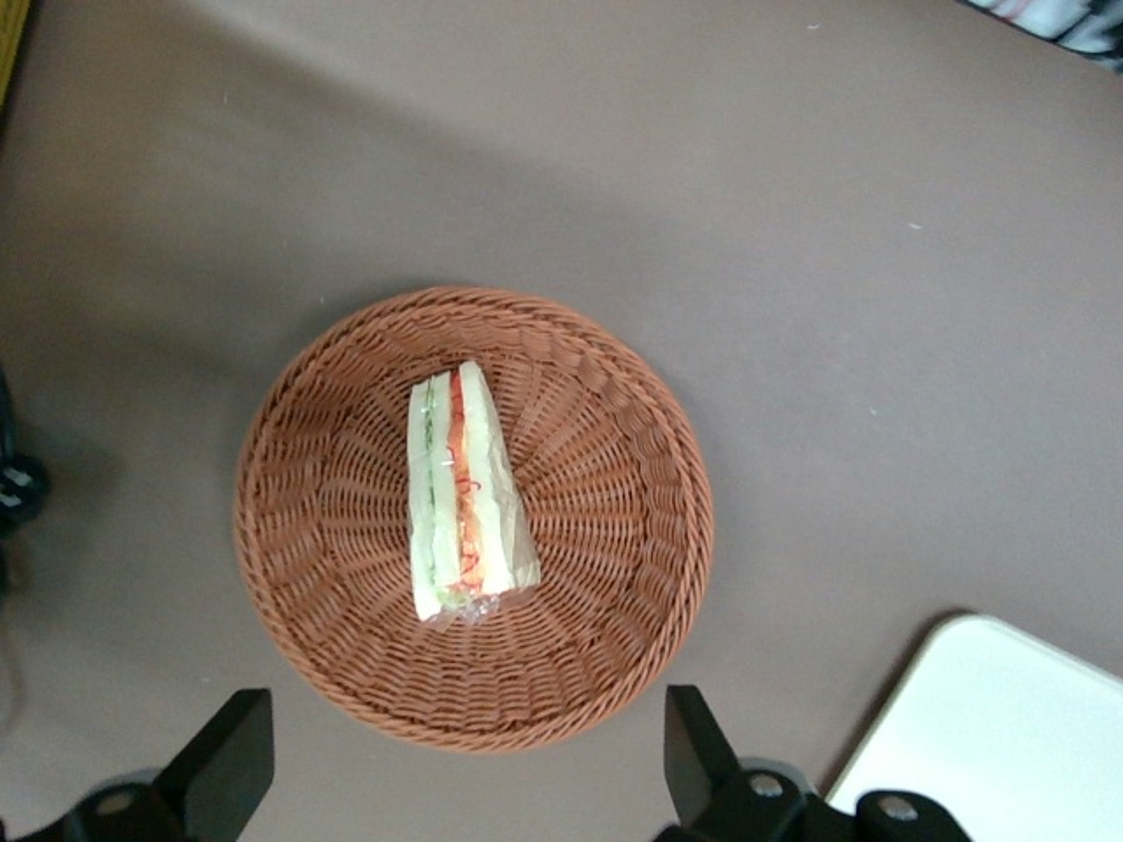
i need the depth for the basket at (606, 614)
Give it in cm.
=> About 46.5cm.
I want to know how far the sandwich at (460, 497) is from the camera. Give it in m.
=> About 0.367m.
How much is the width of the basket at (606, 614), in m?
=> About 0.290m.
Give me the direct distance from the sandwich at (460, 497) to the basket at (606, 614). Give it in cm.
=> About 15.8cm.
